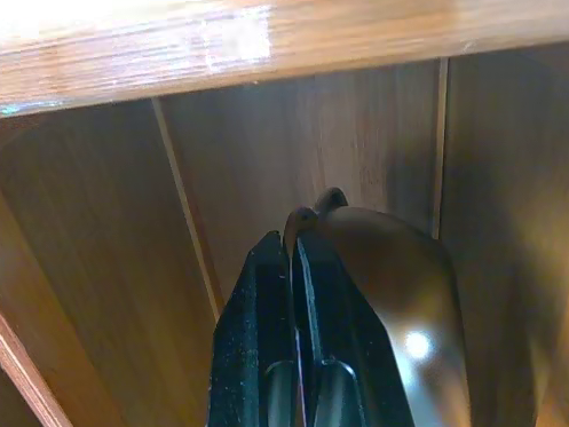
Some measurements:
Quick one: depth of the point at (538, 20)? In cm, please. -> 7.0
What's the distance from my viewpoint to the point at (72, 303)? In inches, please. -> 6.4
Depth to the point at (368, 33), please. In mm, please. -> 71
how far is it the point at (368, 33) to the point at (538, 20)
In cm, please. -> 2.5
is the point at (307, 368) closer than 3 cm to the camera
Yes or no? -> no
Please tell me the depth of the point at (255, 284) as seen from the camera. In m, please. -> 0.085
